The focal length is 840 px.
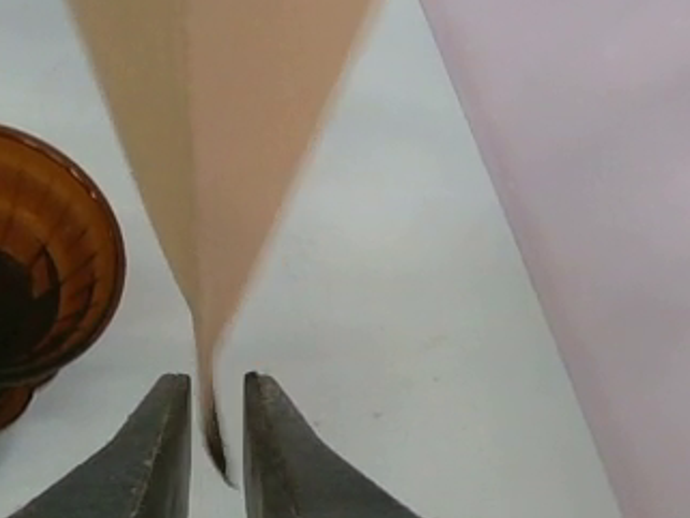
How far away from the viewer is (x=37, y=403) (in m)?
0.467

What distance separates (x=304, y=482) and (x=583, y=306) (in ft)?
2.090

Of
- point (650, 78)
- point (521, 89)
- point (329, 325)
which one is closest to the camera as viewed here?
point (329, 325)

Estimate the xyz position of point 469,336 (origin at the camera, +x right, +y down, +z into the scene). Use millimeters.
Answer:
(94, 60, 670)

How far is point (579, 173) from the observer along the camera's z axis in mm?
706

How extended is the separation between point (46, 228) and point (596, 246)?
0.484 meters

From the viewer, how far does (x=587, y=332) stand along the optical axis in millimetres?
697

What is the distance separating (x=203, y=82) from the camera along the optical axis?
13.8 cm

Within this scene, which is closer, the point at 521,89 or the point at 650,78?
the point at 650,78

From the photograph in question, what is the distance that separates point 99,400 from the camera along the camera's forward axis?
0.488m

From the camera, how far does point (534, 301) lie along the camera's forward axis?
28.60 inches

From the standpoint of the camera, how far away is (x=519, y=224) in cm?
75.8

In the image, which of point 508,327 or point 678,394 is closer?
point 678,394

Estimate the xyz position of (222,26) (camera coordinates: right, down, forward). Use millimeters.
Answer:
(-20, -38, 137)

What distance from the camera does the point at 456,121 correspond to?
79.3 centimetres

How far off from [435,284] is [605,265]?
5.15 inches

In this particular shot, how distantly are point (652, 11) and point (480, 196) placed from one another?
193mm

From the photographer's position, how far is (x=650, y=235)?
0.655 m

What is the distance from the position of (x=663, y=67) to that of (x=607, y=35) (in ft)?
0.195

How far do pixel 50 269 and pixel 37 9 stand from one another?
360mm

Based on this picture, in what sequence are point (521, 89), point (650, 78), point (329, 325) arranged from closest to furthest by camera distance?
1. point (329, 325)
2. point (650, 78)
3. point (521, 89)

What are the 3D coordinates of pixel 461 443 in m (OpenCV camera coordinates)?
(0.081, 0.132, 0.613)
